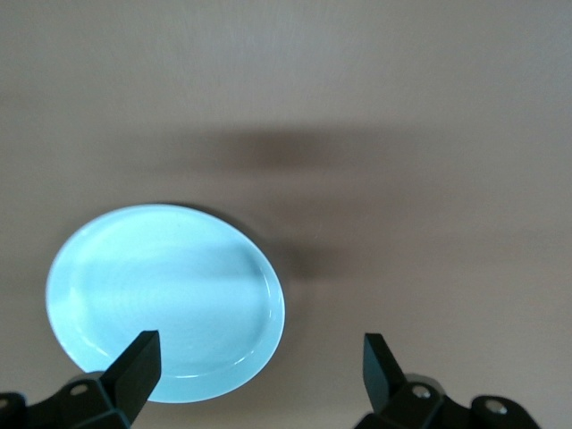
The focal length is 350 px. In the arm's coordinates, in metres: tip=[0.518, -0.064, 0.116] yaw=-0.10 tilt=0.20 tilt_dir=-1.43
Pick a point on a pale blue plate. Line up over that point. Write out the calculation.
Pale blue plate: at (167, 268)
Going straight down, the gripper lands at: (265, 243)
Offset right in the picture: about -0.080 m
Offset up in the picture: about -0.019 m
Picture right, in the arm's axes = (cos(yaw), sin(yaw)) = (cos(-0.10), sin(-0.10)) = (0.995, -0.100)
Picture up, in the arm's axes = (-sin(yaw), cos(yaw)) = (0.100, 0.995)
Move = offset right * picture right + offset up * picture up = -0.080 * (0.995, -0.100) + (-0.019) * (0.100, 0.995) = (-0.082, -0.011) m
Goal = tip + move = (0.518, -0.064) + (-0.082, -0.011) = (0.436, -0.075) m
Length of the move = sqrt((-0.082)^2 + (-0.011)^2) = 0.083 m
Lined up before the move (within 0.02 m)? 0.083 >= 0.02, so no
